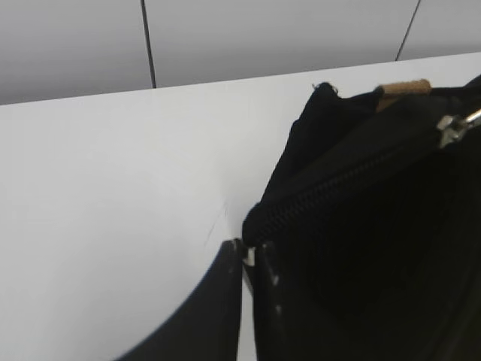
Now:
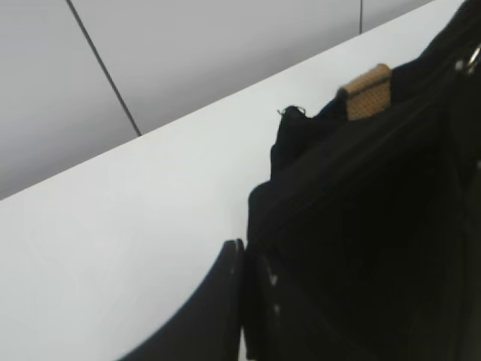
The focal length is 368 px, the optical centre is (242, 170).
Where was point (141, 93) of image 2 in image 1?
[170, 46]
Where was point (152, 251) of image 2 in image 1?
[137, 200]
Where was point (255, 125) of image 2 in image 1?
[272, 113]
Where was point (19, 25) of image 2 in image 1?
out of view
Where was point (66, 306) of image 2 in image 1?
[36, 227]
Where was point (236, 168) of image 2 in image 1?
[243, 148]
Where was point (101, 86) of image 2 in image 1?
[134, 25]
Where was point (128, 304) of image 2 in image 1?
[100, 244]
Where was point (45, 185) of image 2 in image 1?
[47, 104]
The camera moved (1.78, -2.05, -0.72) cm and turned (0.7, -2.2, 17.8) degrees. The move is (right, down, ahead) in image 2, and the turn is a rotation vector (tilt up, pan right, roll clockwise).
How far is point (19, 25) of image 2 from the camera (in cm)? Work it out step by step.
Same point in image 1: out of view, so can't triangulate
Depth ≈ 41.2 cm
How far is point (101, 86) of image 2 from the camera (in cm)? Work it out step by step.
Same point in image 1: (134, 25)
Lens distortion: small
Without the rotation = (134, 25) rotated by (-0.7, 2.2, -17.8) degrees = (112, 69)
Shift in y = 69 - 86 = -17 px
Pixels from centre = 69 - 170 = -101 px
Depth = (focal length · move down - pixels from centre · move ahead) / shift = (368 · (-2.05) - (-101) · (-0.72)) / (-17) = (-754.4 - 72.72) / (-17) = -827.12 / (-17) = 48.7 cm
